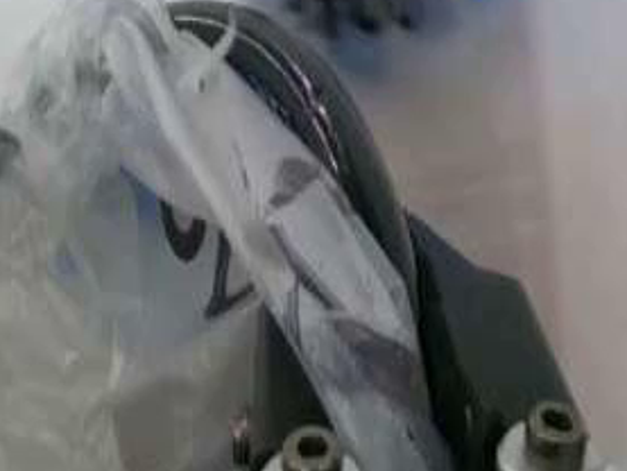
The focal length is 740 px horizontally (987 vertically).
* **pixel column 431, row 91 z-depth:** 38.7 cm.
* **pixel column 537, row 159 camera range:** 38.8 cm.
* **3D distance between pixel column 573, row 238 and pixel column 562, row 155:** 3.4 cm.
